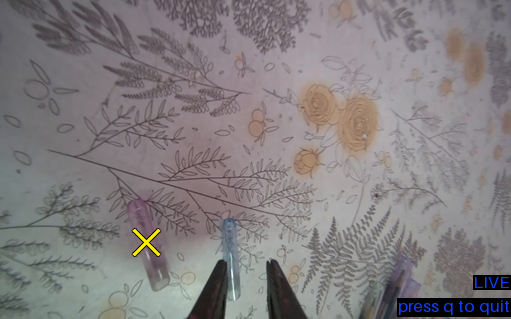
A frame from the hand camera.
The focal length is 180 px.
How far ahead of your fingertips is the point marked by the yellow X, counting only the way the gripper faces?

0.6 cm

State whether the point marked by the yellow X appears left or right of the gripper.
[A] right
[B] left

[B] left

